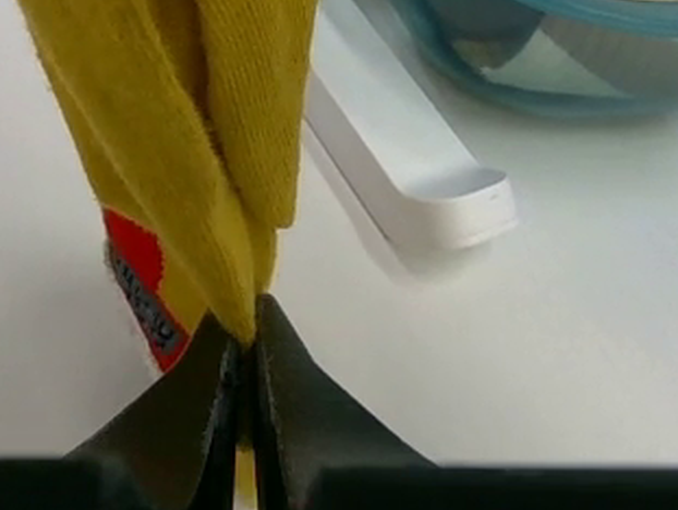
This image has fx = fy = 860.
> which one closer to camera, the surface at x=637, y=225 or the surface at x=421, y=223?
The surface at x=421, y=223
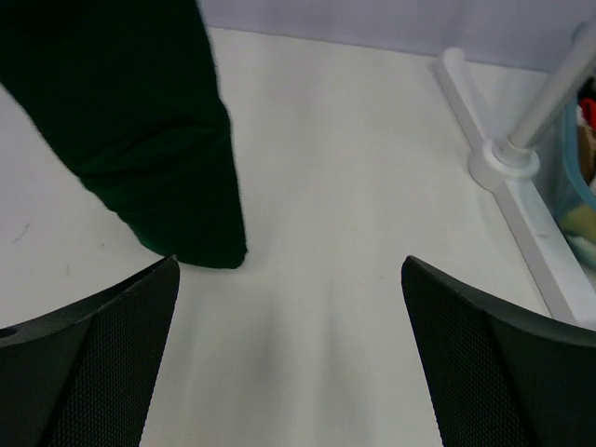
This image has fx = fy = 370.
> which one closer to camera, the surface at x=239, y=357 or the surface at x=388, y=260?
The surface at x=239, y=357
